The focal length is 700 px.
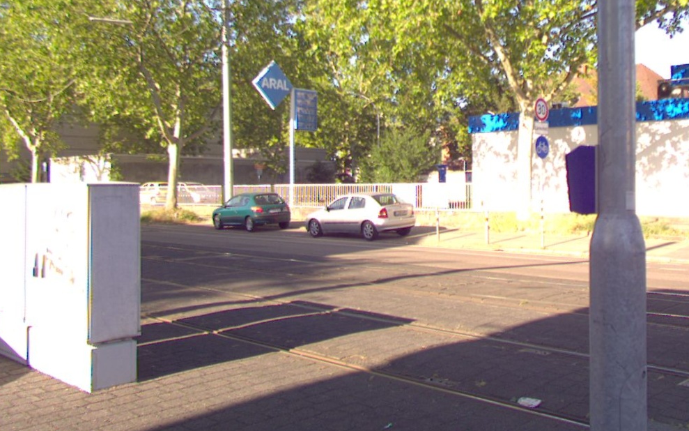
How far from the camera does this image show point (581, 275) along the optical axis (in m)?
10.9

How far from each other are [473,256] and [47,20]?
21260 millimetres

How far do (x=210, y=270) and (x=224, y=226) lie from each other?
15.9 m

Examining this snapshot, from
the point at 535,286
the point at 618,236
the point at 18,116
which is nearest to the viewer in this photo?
the point at 535,286

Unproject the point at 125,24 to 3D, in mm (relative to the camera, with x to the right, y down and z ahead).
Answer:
(-9098, -7838, 30255)

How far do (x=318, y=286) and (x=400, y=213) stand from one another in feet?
37.9

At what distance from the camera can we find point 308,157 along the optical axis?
192ft

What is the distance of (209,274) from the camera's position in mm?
11738

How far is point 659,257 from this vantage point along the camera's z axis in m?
14.8

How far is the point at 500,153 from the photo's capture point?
27422 mm

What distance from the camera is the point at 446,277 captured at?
10.6m

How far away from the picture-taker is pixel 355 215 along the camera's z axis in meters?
21.8

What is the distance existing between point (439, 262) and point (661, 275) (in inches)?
164

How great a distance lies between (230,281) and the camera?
34.4 ft

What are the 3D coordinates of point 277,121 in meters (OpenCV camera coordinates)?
(-5.23, -7.41, 56.97)

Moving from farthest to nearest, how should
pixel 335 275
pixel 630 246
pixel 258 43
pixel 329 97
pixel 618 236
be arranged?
pixel 329 97, pixel 258 43, pixel 618 236, pixel 630 246, pixel 335 275

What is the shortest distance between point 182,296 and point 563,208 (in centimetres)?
1897

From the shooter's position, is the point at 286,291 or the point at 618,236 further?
the point at 618,236

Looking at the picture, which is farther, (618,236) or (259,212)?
(259,212)

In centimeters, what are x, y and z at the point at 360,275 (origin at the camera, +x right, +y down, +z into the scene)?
(28, 90, 1095)

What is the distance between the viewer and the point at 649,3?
70.8 inches

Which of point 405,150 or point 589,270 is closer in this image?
point 589,270

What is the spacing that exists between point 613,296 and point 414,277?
10.8 feet
